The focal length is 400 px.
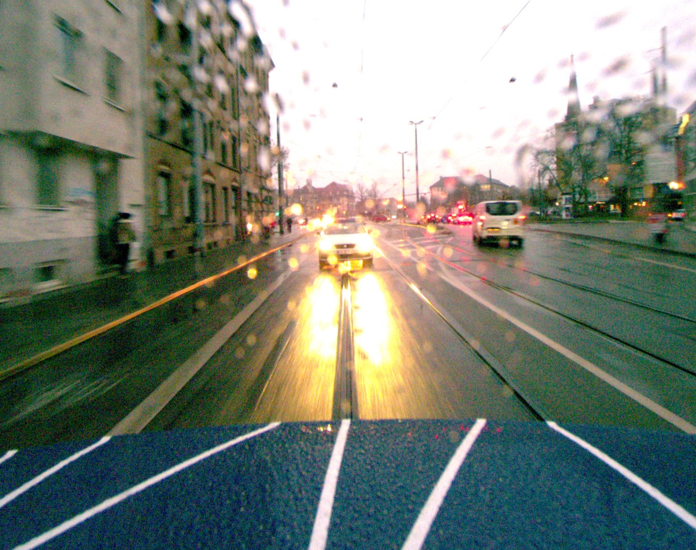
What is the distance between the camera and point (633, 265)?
10.8 metres

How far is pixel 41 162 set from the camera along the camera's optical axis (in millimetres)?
8855

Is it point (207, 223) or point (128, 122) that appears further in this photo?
point (207, 223)

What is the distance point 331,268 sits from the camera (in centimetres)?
1253

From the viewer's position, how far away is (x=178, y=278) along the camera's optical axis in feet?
38.2

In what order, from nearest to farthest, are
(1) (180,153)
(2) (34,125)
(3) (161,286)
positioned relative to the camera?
1. (2) (34,125)
2. (3) (161,286)
3. (1) (180,153)

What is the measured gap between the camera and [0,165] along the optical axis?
25.2ft

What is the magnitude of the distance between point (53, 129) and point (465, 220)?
5206 cm

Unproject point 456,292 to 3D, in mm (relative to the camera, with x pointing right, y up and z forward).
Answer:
(2206, -305, 8273)

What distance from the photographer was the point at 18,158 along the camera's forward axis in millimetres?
8065

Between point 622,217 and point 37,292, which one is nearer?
point 37,292

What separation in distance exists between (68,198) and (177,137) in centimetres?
704

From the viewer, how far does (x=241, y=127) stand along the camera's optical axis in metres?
24.8

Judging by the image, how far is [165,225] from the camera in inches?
605

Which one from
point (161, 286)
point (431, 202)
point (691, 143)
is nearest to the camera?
point (161, 286)

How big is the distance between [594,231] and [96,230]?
25.7m

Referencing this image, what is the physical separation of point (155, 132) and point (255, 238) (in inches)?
598

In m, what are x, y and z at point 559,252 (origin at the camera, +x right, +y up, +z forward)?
(7.57, 0.87, 14.39)

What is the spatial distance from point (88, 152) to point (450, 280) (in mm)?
9385

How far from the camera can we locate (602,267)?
1060 cm

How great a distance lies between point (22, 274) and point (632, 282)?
1261 centimetres

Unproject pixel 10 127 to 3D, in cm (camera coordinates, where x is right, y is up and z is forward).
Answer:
(-671, 293, 760)

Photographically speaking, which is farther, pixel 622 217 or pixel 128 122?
pixel 622 217
